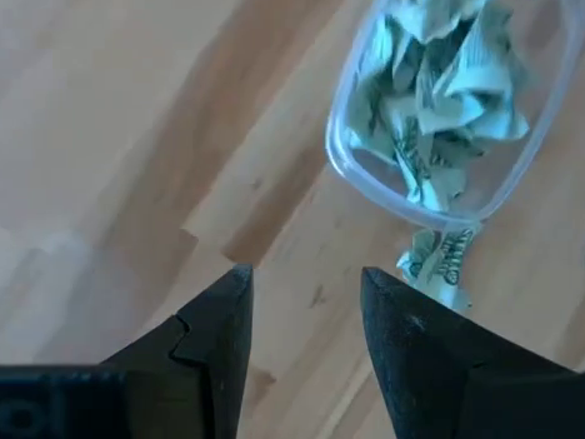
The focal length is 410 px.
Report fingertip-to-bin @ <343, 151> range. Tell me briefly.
Distance from the fingertips to the bin @ <343, 151>: 111 millimeters.

